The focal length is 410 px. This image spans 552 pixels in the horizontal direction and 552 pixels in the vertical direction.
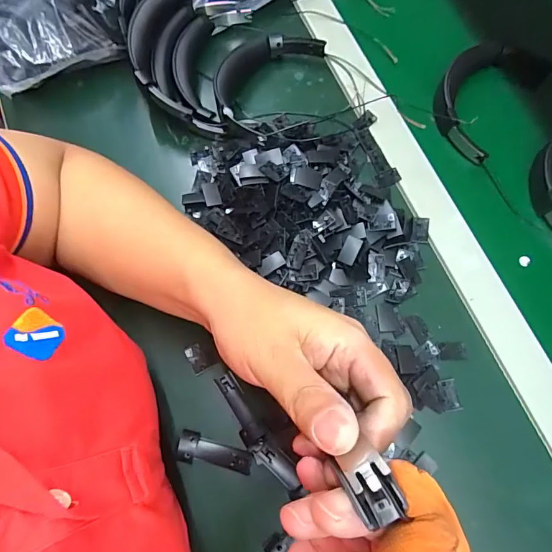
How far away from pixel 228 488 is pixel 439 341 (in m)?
0.22

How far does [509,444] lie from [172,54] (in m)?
0.48

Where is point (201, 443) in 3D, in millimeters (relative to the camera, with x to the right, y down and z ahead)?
(-60, 137, 331)

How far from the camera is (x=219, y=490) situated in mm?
328

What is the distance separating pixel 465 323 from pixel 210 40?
0.40 meters

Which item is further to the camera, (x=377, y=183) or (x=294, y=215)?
(x=377, y=183)

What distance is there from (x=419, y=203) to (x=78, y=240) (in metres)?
0.30

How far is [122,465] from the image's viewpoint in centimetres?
21.5

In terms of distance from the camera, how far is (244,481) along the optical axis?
332 mm

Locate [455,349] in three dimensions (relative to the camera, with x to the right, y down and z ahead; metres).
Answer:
(0.159, 0.065, 0.354)

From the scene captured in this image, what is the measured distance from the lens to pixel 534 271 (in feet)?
1.37

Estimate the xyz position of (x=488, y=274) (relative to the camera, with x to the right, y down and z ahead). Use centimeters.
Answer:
(19.8, -0.2, 37.4)

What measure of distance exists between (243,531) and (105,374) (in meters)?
0.18

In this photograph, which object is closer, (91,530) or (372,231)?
(91,530)

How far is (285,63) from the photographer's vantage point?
45.7cm

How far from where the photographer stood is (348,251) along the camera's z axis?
368 mm

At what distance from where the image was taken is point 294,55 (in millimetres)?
453

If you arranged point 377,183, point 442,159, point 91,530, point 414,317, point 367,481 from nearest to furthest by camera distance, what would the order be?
point 367,481
point 91,530
point 414,317
point 377,183
point 442,159

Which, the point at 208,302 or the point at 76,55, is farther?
the point at 76,55

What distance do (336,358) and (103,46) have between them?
16.73 inches

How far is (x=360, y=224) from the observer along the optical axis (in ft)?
1.23

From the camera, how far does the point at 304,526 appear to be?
142 millimetres

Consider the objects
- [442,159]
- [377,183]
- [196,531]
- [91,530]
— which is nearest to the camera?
[91,530]
